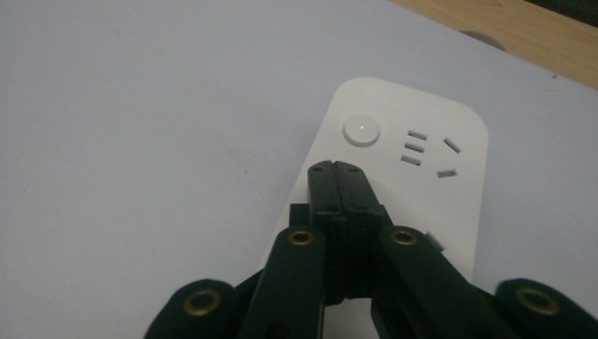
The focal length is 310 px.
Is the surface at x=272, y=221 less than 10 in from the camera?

Yes

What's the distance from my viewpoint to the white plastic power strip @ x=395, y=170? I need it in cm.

12.1 cm

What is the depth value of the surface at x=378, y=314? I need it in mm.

72 mm

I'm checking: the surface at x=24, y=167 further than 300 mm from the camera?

No

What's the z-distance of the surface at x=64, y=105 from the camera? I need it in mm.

174 mm

